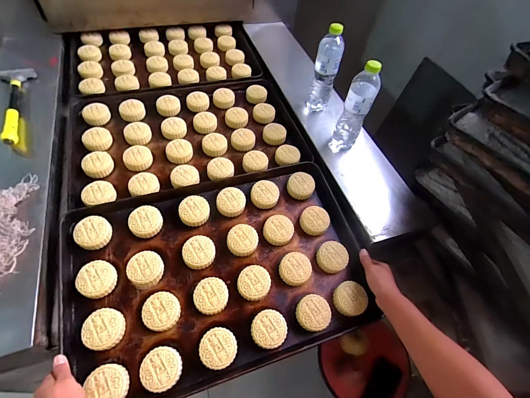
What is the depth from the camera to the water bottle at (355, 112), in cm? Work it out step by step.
Edges: (376, 59), (338, 152)
Physical span across the line of sight ≈ 24.3 cm
Apparent span = √((376 - 338)² + (152 - 59)²) = 100 px
Focal length ≈ 290 px
Distance from the camera = focal length · physical span / apparent span = 290 · 24.3 / 100 = 70.5 cm
